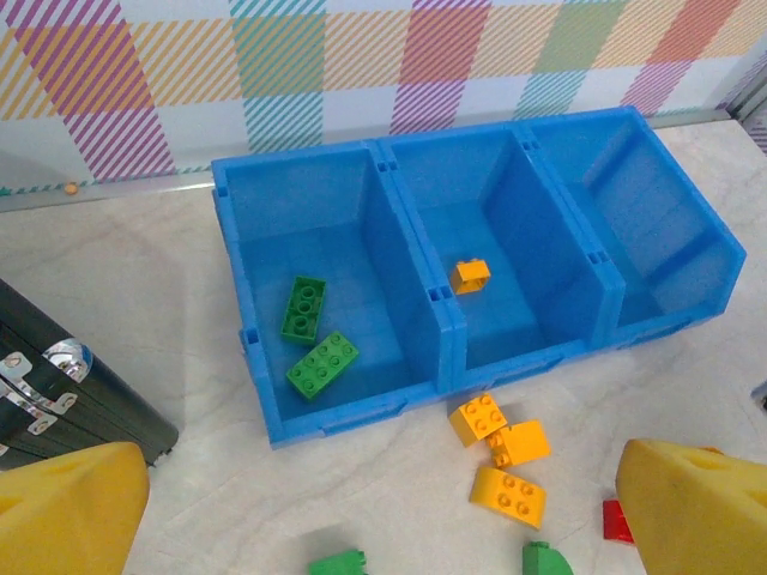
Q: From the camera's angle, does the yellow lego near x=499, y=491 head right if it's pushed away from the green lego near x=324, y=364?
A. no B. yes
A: B. yes
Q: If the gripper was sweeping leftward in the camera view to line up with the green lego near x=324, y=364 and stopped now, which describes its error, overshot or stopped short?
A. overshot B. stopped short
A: B. stopped short
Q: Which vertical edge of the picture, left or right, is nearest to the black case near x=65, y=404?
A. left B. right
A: A. left
